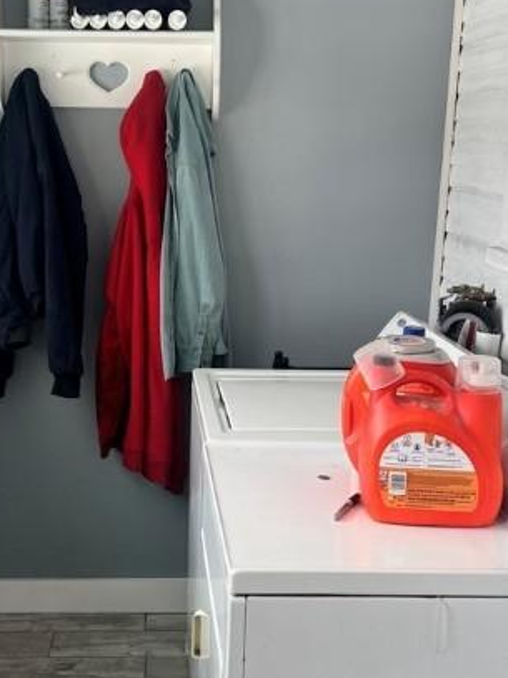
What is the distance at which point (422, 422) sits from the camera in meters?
1.52

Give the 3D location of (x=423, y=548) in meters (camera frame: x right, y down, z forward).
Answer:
(0.25, 0.31, 1.46)

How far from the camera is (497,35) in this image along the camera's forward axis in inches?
95.3

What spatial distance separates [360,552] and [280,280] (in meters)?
1.50

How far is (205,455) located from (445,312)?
801 mm

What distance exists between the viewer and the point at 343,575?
1.36 metres

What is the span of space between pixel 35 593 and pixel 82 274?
1.03m

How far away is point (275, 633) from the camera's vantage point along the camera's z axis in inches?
53.4

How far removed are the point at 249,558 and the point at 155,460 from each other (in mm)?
1417

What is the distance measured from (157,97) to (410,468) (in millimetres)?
1471

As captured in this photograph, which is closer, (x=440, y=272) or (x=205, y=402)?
(x=205, y=402)

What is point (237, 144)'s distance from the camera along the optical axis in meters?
2.76

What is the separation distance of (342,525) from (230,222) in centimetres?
143

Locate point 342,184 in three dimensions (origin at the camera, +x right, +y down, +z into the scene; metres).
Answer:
(0.25, -0.44, 2.81)

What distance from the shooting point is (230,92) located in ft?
8.93

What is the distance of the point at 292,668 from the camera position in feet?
4.50

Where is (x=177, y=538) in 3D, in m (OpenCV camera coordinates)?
(-0.24, 0.62, 3.01)

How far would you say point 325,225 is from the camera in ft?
9.30

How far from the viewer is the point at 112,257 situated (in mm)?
2706

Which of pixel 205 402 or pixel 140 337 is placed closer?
pixel 205 402

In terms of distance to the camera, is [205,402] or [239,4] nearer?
[205,402]
